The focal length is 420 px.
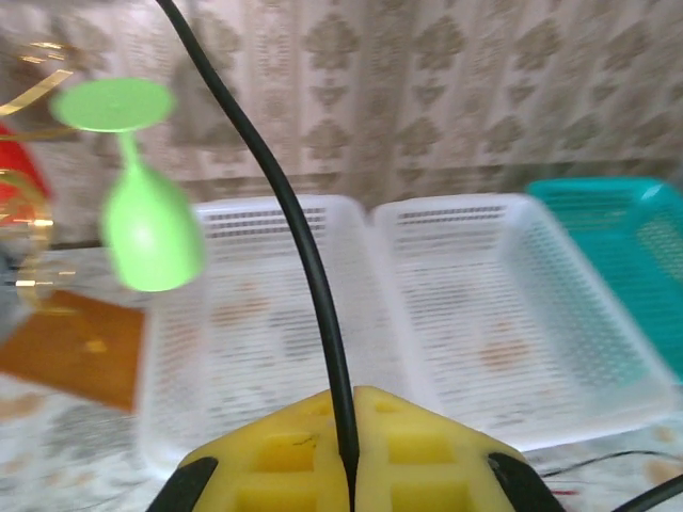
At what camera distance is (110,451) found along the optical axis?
44.2cm

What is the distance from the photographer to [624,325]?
1.559ft

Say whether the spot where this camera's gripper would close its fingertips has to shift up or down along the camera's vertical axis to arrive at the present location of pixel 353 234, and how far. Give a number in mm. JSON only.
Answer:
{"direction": "up", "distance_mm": 65}

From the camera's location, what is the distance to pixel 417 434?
71 millimetres

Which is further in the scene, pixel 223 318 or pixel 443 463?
pixel 223 318

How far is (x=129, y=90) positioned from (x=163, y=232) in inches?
4.49

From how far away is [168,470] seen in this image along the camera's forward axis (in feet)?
1.115

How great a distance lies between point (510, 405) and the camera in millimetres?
508

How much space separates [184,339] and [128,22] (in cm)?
35.9

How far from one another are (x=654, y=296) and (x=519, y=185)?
27.7cm

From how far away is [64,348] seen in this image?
1.643ft

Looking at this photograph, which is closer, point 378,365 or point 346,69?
point 378,365

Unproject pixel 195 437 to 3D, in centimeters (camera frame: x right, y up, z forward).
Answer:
(-16.4, -19.9, 45.4)

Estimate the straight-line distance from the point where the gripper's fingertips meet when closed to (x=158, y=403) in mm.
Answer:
367

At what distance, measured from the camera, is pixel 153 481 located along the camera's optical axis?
426 mm

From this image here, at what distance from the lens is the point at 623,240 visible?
0.739m

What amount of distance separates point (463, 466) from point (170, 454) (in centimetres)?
37.4

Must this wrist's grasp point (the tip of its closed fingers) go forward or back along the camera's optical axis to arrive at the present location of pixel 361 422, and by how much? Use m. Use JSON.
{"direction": "back", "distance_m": 0.019}

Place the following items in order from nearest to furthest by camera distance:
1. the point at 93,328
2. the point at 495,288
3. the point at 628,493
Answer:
the point at 628,493 < the point at 93,328 < the point at 495,288

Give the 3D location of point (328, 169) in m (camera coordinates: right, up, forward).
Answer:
(-0.026, 0.134, 0.638)

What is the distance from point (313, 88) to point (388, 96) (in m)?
0.106

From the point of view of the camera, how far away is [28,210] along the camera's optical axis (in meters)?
0.394

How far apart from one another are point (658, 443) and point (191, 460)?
620mm

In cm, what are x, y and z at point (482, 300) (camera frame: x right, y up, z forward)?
(20.5, -6.5, 61.8)

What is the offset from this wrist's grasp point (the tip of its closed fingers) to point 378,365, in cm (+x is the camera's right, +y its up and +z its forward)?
(3.6, -8.9, 38.0)

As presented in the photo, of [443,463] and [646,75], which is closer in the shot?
[443,463]

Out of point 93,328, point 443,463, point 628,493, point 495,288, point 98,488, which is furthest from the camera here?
point 495,288
